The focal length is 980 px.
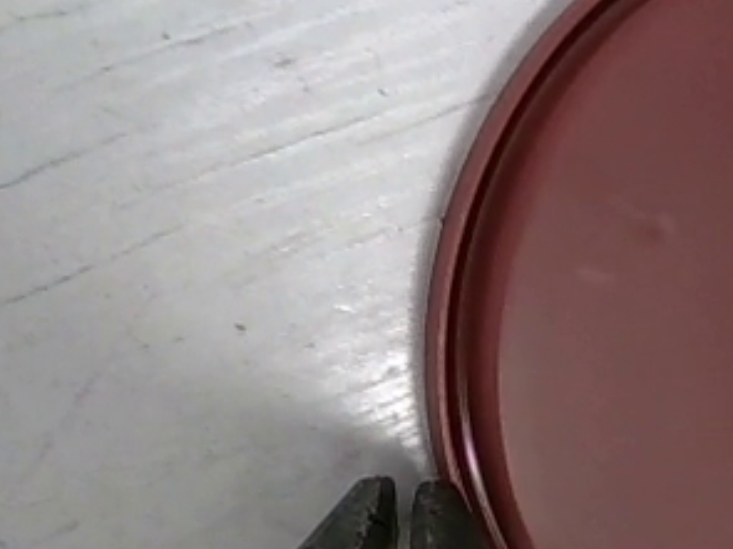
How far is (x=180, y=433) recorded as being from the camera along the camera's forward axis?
0.14 meters

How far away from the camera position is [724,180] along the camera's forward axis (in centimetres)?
14.6

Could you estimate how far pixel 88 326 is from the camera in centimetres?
13.5

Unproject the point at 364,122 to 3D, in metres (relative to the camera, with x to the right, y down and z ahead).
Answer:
(0.000, -0.021, 0.143)

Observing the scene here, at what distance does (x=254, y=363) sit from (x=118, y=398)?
0.064 ft

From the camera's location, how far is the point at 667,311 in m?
0.14

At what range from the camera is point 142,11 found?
0.441 ft

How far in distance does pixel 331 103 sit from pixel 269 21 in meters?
0.01

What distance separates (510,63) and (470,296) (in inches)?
1.40

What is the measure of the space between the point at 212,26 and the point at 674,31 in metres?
0.07

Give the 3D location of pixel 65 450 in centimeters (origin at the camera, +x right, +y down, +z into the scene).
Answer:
(-4.1, 2.4, 13.6)

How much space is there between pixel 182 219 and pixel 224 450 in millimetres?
33

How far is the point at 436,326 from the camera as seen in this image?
5.66 inches

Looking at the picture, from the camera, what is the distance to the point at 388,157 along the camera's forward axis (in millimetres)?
145

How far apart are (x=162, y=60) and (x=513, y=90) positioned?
0.05 metres

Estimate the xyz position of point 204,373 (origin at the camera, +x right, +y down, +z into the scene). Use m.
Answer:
(-0.023, 0.014, 0.140)

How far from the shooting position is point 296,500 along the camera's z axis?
0.475 feet

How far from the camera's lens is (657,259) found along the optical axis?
144mm
